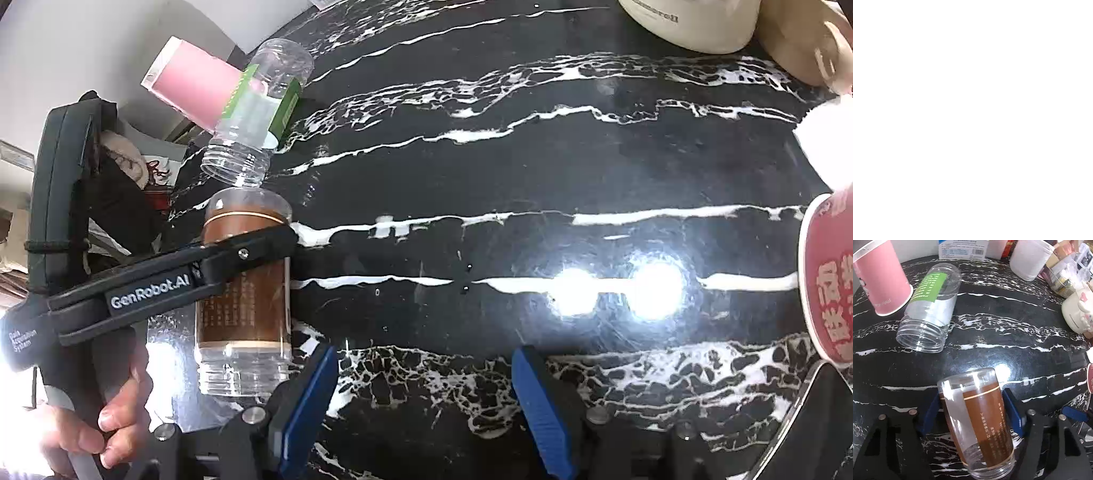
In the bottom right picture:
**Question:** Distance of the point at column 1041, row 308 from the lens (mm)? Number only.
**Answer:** 202

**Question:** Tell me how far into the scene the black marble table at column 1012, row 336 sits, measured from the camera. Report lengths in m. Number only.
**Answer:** 0.171

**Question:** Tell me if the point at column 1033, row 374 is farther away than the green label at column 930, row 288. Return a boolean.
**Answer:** True

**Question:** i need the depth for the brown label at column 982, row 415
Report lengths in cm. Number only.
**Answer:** 8.4

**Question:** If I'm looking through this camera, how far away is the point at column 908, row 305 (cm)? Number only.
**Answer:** 10.3

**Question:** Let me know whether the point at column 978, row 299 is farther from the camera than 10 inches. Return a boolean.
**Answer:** False

